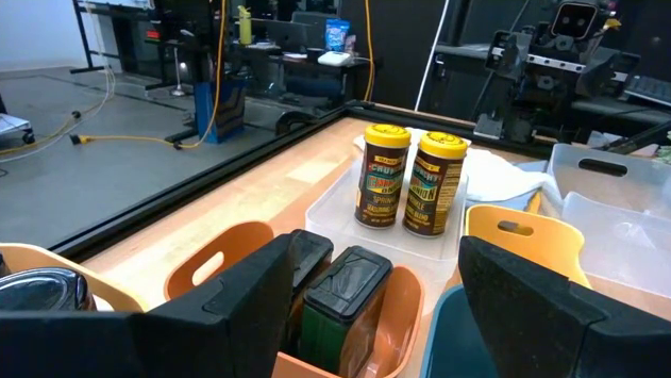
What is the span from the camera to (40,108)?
319.9cm

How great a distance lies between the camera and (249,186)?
459mm

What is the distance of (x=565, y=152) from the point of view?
0.49 m

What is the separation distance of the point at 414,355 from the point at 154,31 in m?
2.71

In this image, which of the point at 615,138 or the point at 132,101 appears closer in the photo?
the point at 615,138

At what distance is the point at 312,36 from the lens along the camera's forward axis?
7.986 ft

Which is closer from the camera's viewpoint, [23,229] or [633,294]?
[633,294]

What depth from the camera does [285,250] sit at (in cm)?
9.1

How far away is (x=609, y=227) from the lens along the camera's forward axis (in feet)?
1.06

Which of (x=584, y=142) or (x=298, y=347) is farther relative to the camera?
(x=584, y=142)

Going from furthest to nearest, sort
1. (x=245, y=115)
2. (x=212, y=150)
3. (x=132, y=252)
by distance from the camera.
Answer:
1. (x=245, y=115)
2. (x=212, y=150)
3. (x=132, y=252)

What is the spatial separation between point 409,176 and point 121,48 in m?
4.84

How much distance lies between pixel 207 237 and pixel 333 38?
7.633 feet

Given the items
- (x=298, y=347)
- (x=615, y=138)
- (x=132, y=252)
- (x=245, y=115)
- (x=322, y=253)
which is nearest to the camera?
(x=298, y=347)

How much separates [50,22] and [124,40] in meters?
0.68

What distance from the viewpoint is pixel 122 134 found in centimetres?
289.0

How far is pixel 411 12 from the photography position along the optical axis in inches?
91.79

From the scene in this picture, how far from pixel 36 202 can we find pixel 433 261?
2.39 meters

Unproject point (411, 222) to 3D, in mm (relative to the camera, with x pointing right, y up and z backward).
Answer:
(85, -37, -388)

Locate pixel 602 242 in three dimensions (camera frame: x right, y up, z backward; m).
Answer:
(0.263, -0.052, -0.333)

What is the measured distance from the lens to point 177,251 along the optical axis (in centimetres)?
33.0

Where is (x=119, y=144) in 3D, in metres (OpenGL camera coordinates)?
(-1.708, 0.353, -2.719)

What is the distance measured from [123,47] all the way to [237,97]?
2.19 m
